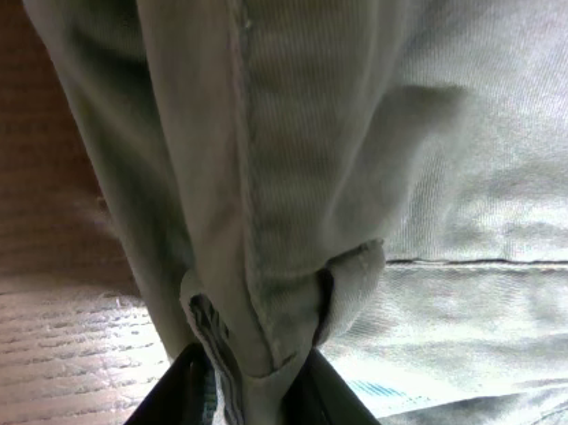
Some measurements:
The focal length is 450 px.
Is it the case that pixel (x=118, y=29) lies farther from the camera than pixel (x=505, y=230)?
no
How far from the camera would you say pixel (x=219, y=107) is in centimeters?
7.9 centimetres
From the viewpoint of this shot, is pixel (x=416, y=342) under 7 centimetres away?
no
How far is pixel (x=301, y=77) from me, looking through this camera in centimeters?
8.1 centimetres
